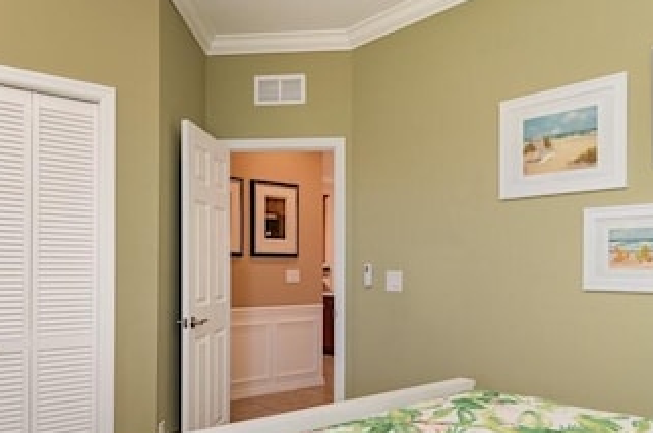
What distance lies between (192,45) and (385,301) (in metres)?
1.98

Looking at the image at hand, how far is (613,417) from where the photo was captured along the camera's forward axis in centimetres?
176

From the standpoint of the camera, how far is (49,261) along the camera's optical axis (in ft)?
8.22

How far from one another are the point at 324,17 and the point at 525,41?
4.14 ft

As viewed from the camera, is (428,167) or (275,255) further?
(275,255)

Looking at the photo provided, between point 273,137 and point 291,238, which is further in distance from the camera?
point 291,238

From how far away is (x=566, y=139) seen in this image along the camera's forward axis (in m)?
2.65

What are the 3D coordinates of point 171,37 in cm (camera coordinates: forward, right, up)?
(312, -85, 96)

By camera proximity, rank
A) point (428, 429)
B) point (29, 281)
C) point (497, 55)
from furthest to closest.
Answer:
point (497, 55), point (29, 281), point (428, 429)

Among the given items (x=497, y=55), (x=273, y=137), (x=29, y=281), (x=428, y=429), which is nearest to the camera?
(x=428, y=429)

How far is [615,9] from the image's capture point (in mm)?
2554

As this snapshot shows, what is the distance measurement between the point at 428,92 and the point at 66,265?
2.16 m

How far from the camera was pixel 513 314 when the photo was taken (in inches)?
109

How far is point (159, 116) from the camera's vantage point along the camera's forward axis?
288 cm

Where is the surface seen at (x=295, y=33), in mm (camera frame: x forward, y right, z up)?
(3713, -206, 1163)

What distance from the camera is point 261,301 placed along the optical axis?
5258 mm

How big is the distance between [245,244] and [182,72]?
7.21 ft

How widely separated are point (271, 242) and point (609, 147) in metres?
3.43

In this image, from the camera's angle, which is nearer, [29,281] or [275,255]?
[29,281]

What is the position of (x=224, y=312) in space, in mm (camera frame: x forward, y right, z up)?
(3575, -676, -645)

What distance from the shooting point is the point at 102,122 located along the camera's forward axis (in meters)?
2.69

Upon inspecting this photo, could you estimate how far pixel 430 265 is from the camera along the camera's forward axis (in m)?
3.19

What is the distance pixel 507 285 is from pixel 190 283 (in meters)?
1.68
